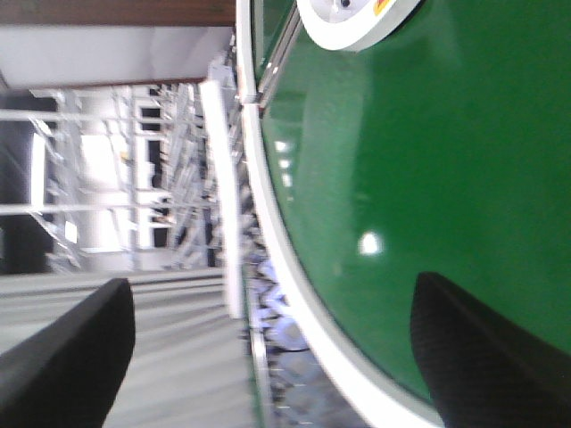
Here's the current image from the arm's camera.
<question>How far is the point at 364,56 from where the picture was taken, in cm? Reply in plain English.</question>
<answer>68.0 centimetres.</answer>
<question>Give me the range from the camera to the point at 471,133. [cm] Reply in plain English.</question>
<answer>It's roughly 46.1 centimetres from the lens.</answer>
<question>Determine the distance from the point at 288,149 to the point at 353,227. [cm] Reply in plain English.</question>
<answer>About 38.9 centimetres.</answer>
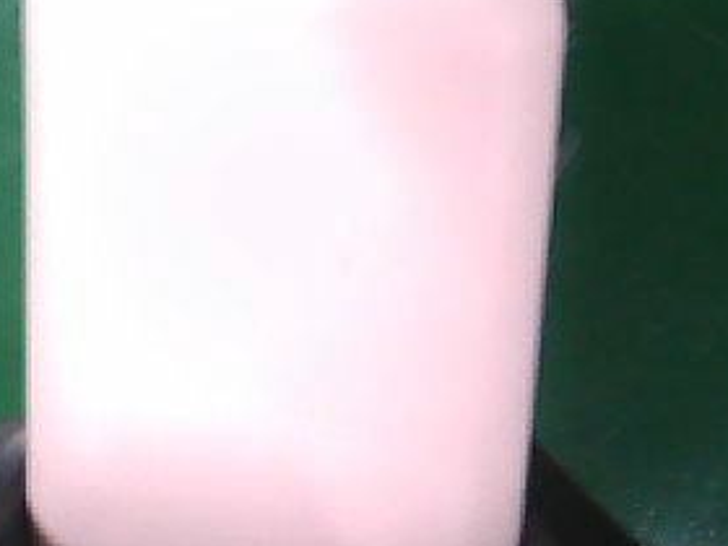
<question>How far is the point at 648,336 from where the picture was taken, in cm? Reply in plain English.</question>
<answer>22.2 centimetres.</answer>
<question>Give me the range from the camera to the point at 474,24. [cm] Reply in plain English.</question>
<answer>It's roughly 9.5 centimetres from the lens.</answer>
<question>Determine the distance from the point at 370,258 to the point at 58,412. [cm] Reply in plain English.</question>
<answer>About 2.8 centimetres.</answer>
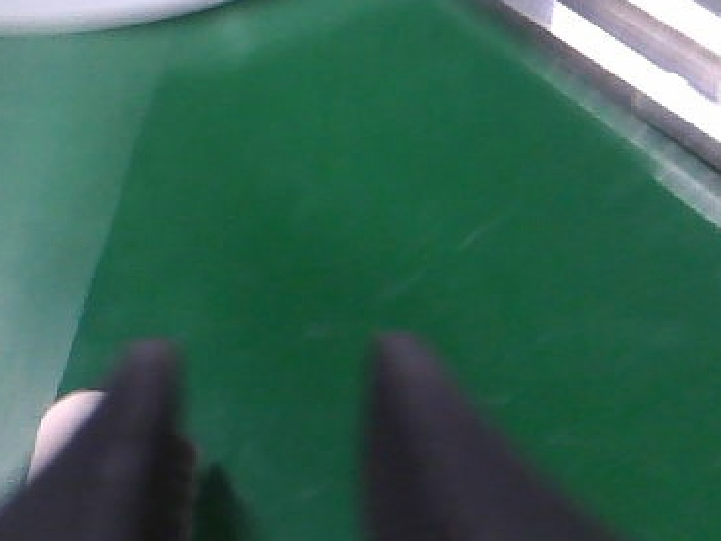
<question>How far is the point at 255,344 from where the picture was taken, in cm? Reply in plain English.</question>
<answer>37.4 centimetres.</answer>
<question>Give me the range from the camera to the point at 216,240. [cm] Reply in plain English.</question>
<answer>It's roughly 40.4 centimetres from the lens.</answer>
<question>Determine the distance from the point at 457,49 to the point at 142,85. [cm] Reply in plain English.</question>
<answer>About 15.4 centimetres.</answer>
